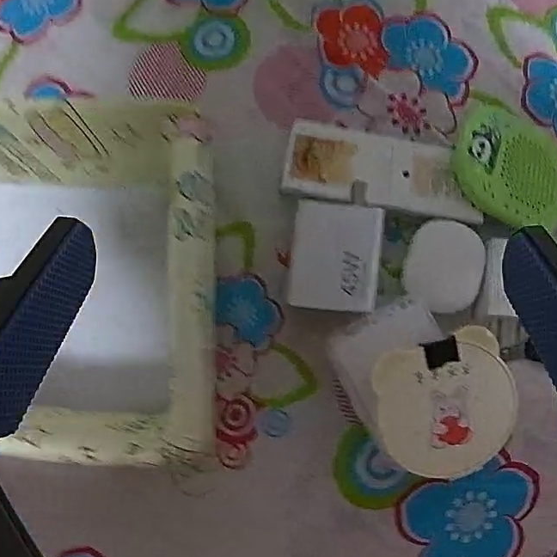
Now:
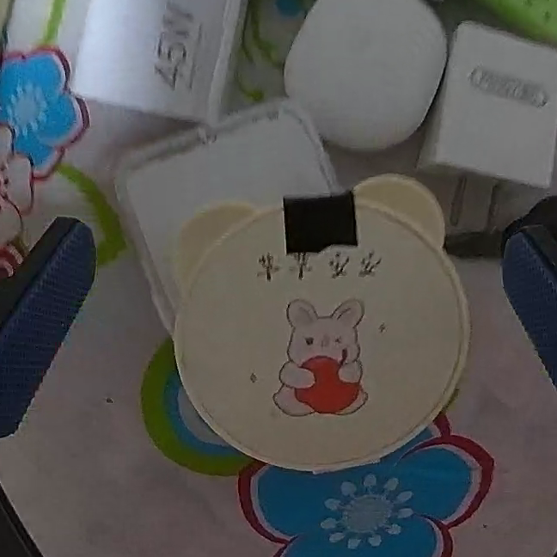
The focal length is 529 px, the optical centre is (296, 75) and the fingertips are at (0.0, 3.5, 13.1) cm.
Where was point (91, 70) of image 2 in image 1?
[299, 291]
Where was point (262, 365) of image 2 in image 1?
[421, 425]
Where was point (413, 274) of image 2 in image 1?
[488, 371]
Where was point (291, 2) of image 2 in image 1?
[393, 233]
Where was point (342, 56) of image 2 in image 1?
[433, 265]
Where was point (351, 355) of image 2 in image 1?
[463, 413]
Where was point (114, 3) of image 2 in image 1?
[310, 253]
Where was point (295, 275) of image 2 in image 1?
[432, 379]
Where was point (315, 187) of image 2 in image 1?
[434, 337]
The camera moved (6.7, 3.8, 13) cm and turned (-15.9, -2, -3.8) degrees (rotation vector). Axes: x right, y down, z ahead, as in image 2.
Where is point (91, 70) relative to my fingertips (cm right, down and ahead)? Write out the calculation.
Same point in image 1: (299, 291)
Lens distortion: significant, but it mostly cancels in the depth
With the camera's turn undone = (299, 291) rotated by (15.9, 2, 3.8) degrees = (308, 134)
Disparity in x = 308 − 91 = 217 px
Pixels from centre = 308 − 296 = 12 px
Depth = (focal length × move right − pixels from centre × move ahead) / disparity = (529 × 6.7 − 12 × 13) / 217 = (3544.3 − 156) / 217 = 3388.3 / 217 = 15.6 cm
Right of the camera ≈ -6.4 cm
Down from the camera ≈ -0.2 cm
Offset = (right, down, depth) − fingertips = (-6.4, -0.2, 15.6) − (0.0, 3.5, 13.1) = (-6.4, -3.7, 2.5) cm
Between the fingers? no
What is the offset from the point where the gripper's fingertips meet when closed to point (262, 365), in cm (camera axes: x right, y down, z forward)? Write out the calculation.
Same point in image 1: (421, 425)
Lens distortion: too large to triangulate
Depth ≈ 11.6 cm
Right of the camera ≈ -0.8 cm
Down from the camera ≈ 7.1 cm
Offset = (right, down, depth) − fingertips = (-0.8, 7.1, 11.6) − (0.0, 3.5, 13.1) = (-0.8, 3.6, -1.5) cm
Between the fingers? no
